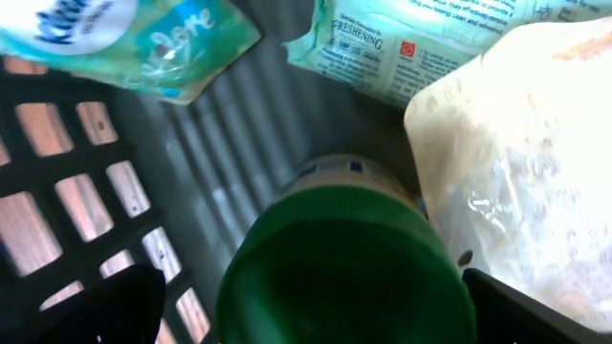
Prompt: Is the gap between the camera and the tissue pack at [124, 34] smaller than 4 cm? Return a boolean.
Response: false

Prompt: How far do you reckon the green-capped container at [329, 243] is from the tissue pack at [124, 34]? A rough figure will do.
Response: 9 cm

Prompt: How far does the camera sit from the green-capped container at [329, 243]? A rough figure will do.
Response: 7 cm

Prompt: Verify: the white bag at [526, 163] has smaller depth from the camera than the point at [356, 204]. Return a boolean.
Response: false

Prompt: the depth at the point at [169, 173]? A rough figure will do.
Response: 16 cm

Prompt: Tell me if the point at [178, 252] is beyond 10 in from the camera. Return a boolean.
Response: false

